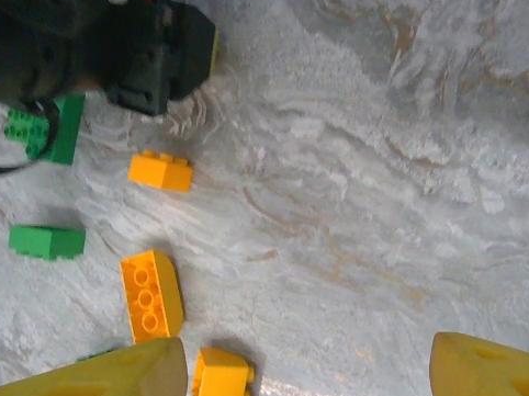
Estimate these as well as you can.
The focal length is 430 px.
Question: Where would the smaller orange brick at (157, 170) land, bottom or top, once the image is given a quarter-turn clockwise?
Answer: top

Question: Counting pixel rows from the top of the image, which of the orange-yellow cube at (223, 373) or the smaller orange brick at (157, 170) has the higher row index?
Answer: the orange-yellow cube

